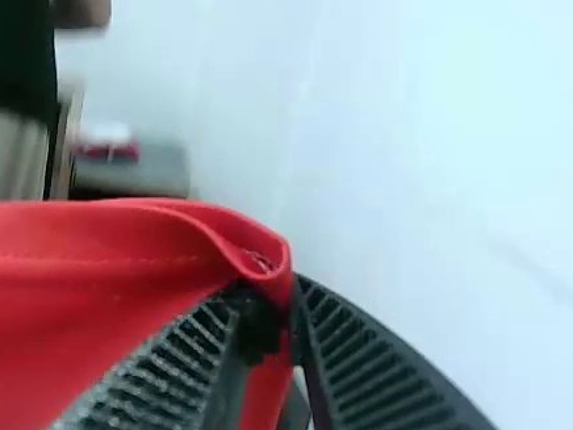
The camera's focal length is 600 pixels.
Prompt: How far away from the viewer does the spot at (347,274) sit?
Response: 111.9 cm.

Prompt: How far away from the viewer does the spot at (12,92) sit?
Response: 82.1 cm.

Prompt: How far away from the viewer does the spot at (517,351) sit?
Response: 72.8 cm.

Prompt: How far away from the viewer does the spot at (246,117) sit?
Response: 143.9 cm.

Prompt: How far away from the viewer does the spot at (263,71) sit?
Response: 139.9 cm.

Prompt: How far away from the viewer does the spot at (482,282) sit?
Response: 78.2 cm.

